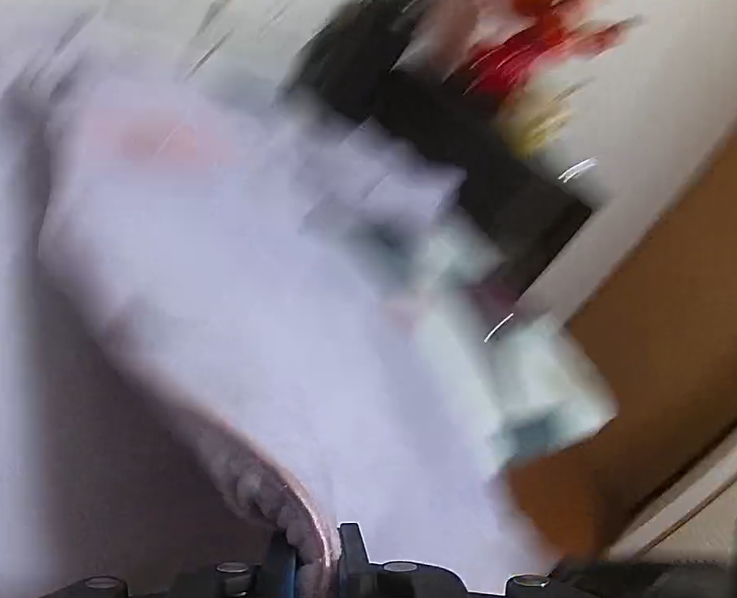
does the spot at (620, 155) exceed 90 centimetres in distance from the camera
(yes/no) Yes
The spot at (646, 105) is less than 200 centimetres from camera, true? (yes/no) Yes
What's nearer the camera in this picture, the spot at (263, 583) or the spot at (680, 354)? The spot at (263, 583)
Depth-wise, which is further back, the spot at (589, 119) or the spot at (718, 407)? The spot at (718, 407)
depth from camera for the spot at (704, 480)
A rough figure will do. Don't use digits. One hundred seventy-three centimetres
